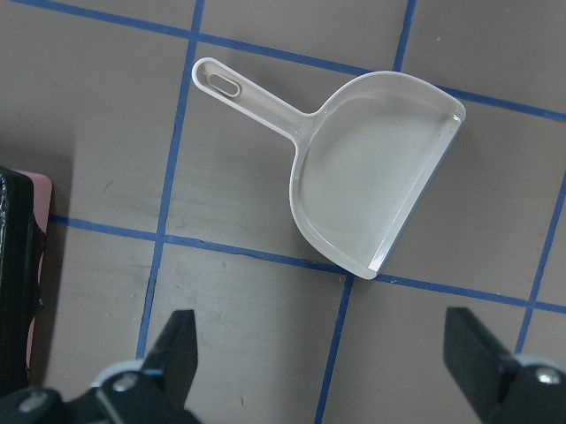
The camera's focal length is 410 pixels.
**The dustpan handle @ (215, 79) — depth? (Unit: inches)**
18.1

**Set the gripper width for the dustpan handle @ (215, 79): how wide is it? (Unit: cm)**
3.3

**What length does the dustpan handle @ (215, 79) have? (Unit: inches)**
5.6

